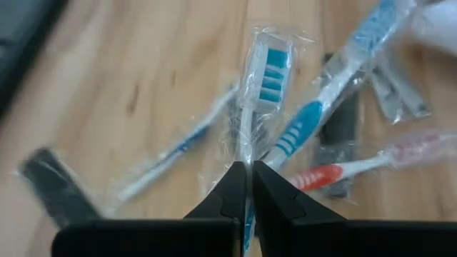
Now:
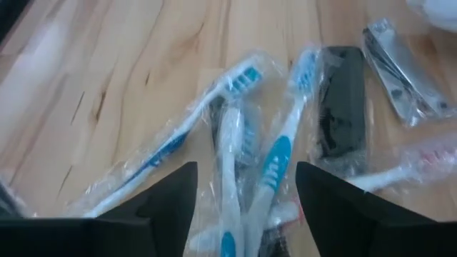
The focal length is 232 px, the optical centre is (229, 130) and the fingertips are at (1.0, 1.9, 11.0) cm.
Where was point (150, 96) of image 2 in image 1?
[177, 95]
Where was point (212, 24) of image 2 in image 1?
[230, 29]
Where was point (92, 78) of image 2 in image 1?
[127, 76]
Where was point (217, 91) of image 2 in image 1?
[235, 91]
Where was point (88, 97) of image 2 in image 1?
[123, 92]
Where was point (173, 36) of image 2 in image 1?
[196, 40]
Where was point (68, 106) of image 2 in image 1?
[107, 99]
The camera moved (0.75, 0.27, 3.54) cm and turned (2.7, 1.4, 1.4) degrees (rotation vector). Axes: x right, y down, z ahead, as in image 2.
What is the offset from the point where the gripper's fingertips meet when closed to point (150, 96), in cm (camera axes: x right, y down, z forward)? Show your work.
Match in image 1: (177, 95)
Lens distortion: small
Corrected for the turn = (177, 95) rotated by (-2.7, -1.4, -1.4) degrees = (171, 107)
Parallax in x = 171 - 150 = 21 px
Pixels from centre = 171 - 229 = -58 px
Depth = (focal length × move right - pixels from centre × move ahead) / parallax = (232 × 0.75 - (-58) × 3.54) / 21 = (174 - (-205.32)) / 21 = 379.32 / 21 = 18.1 cm
Right of the camera = (x - centre x) × depth / focal length = (150 - 229) × 18.1 / 232 = -6.2 cm
Down from the camera = (y - centre y) × depth / focal length = (96 - 130) × 18.1 / 232 = -2.7 cm
Offset = (right, down, depth) - fingertips = (-6.2, -2.7, 18.1) - (1.0, 1.9, 11.0) = (-7.2, -4.6, 7.1) cm
Between the fingers? no
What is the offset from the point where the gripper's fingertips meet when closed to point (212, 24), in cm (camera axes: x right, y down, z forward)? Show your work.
Match in image 1: (230, 29)
Lens distortion: small
Corrected for the turn = (230, 29) rotated by (-2.7, -1.4, -1.4) degrees = (222, 42)
Parallax in y = 42 - 24 = 18 px
Pixels from centre = 42 - 130 = -88 px
Depth = (focal length × move down - pixels from centre × move ahead) / parallax = (232 × 0.27 - (-88) × 3.54) / 18 = (62.64 - (-311.52)) / 18 = 374.16 / 18 = 20.8 cm
Right of the camera = (x - centre x) × depth / focal length = (212 - 229) × 20.8 / 232 = -1.5 cm
Down from the camera = (y - centre y) × depth / focal length = (24 - 130) × 20.8 / 232 = -9.5 cm
Offset = (right, down, depth) - fingertips = (-1.5, -9.5, 20.8) - (1.0, 1.9, 11.0) = (-2.5, -11.4, 9.8) cm
Between the fingers? no
